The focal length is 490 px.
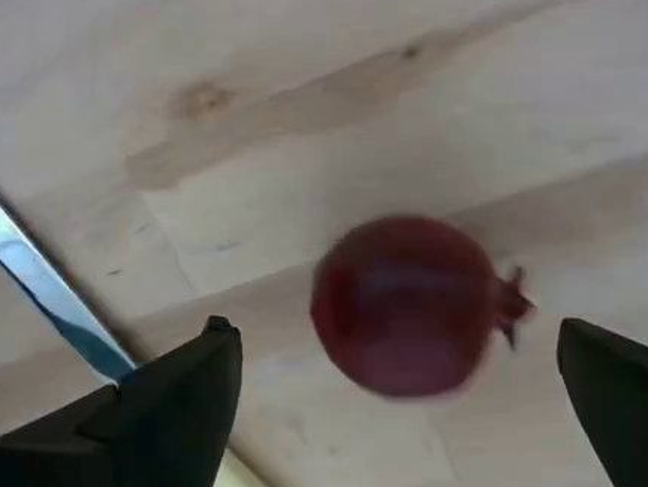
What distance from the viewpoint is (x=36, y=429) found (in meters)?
0.063

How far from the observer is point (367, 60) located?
13.0 centimetres

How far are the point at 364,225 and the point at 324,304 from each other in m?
0.031

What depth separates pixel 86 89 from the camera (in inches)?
5.67

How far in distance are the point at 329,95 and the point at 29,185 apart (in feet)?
0.329

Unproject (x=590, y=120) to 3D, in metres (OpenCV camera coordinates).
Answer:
(0.072, -0.033, 0.127)

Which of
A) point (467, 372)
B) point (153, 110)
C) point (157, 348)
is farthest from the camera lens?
point (157, 348)

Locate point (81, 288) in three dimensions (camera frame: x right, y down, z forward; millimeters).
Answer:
(-83, 15, 170)

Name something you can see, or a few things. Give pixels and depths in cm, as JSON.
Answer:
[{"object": "dark red ball", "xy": [404, 325], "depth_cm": 11.5}, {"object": "knife", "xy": [6, 247], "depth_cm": 16.7}]

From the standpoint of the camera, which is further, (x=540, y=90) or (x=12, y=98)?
(x=12, y=98)

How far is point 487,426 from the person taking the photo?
6.65 inches

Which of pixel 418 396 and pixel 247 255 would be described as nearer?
pixel 418 396

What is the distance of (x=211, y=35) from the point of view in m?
0.133

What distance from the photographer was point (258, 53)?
13.3cm

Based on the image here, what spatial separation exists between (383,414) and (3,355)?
5.63 inches

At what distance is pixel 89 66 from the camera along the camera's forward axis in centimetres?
14.1

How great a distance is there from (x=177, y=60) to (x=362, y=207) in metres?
0.066

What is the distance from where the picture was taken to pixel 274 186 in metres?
0.147
